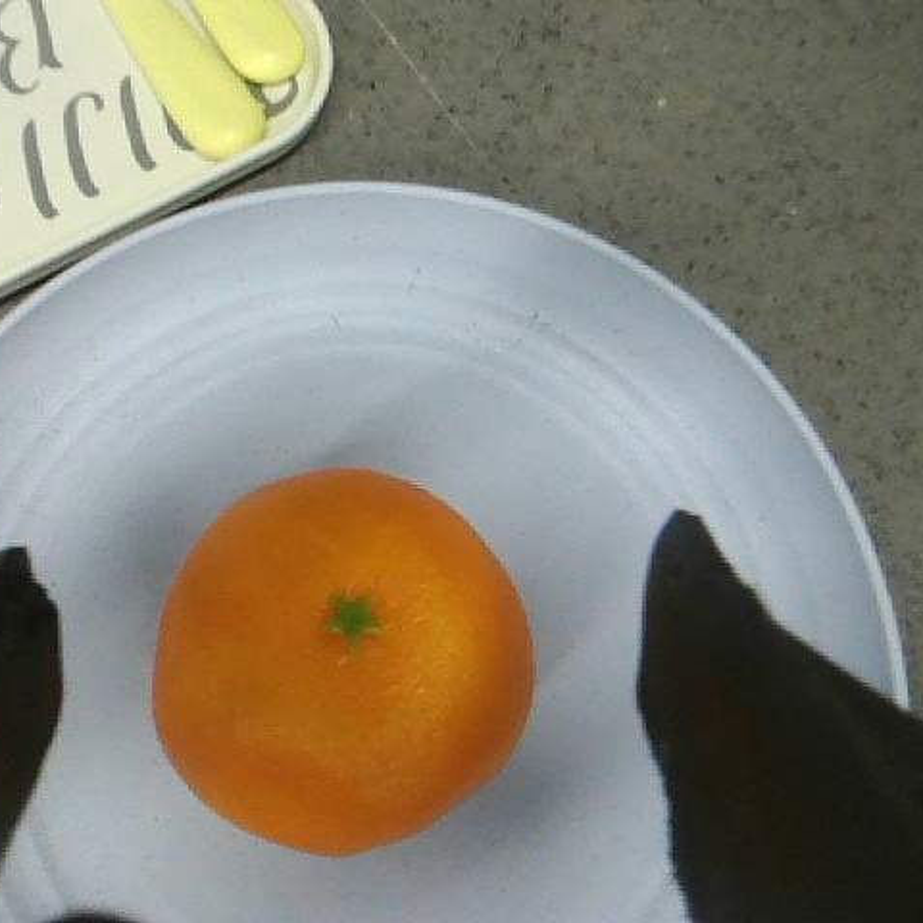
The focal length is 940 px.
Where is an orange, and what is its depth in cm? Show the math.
Location: (343, 673)
Opposite edges: (180, 776), (488, 548)
Apparent span = √((488 − 180)² + (776 − 548)²) = 383 px
Real span ≈ 7.0 cm
Depth = focal length × real span ÷ apparent span = 940 × 7.0 ÷ 383 = 17.2 cm
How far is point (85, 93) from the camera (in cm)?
26.2
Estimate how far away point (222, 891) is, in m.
0.21
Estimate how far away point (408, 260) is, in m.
0.24
